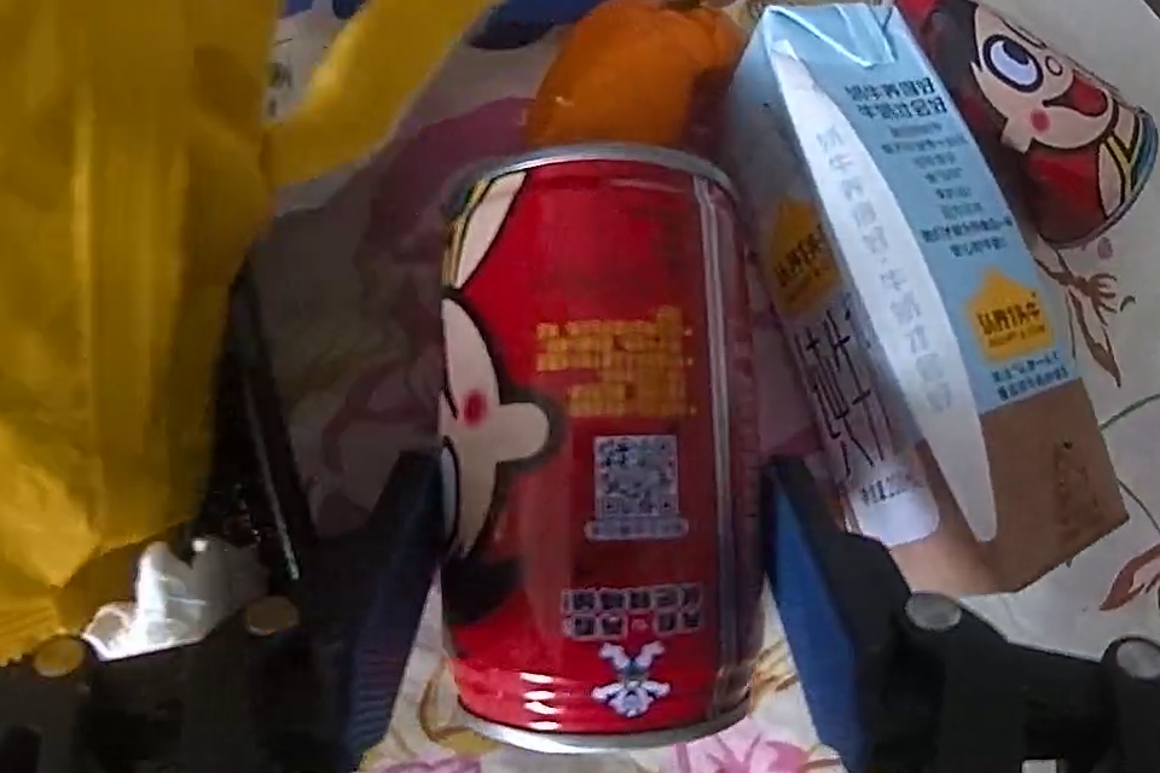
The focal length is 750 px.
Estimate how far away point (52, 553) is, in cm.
7.6
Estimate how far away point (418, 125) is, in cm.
16.7
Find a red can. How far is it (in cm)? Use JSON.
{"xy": [601, 412], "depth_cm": 9.6}
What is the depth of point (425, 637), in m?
0.12
